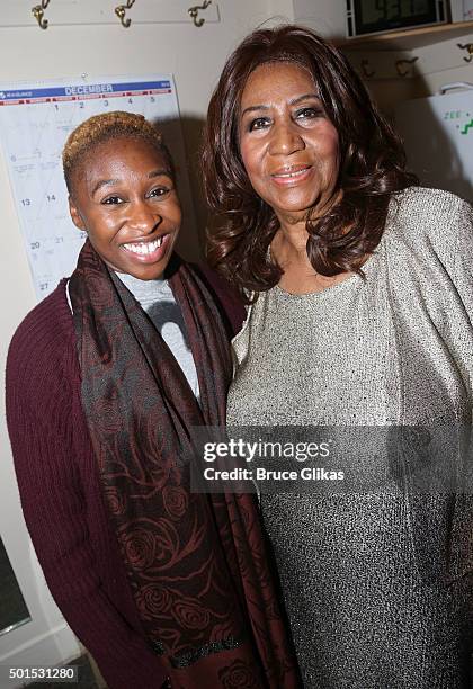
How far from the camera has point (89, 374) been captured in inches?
34.5

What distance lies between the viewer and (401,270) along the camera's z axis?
849 mm

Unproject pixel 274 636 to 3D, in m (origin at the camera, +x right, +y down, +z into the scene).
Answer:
(0.07, 0.55, 1.01)

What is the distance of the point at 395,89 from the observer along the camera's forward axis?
1876 millimetres

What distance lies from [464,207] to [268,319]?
15.0 inches

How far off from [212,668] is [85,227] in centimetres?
78

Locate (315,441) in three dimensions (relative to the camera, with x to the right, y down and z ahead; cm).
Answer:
(13, 16, 89)

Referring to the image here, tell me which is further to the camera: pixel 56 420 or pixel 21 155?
pixel 21 155

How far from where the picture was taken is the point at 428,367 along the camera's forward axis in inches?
32.5

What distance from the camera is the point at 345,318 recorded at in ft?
2.92

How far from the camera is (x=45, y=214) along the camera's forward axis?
51.5 inches

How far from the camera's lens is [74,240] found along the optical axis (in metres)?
1.36

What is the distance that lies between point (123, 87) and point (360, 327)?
0.93 m

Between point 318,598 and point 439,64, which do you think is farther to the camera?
point 439,64

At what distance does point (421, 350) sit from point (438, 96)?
1169 millimetres

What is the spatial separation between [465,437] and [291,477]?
29 centimetres

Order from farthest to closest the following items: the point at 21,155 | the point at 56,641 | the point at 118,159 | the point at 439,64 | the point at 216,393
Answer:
the point at 439,64 → the point at 56,641 → the point at 21,155 → the point at 216,393 → the point at 118,159

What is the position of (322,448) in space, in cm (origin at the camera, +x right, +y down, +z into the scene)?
(14, 17, 89)

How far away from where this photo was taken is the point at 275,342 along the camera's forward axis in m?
0.97

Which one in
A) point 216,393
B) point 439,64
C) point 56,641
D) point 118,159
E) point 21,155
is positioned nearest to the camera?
point 118,159

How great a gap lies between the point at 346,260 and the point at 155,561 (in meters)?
0.60

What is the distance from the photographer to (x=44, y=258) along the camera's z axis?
4.38ft

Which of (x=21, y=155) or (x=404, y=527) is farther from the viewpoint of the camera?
(x=21, y=155)
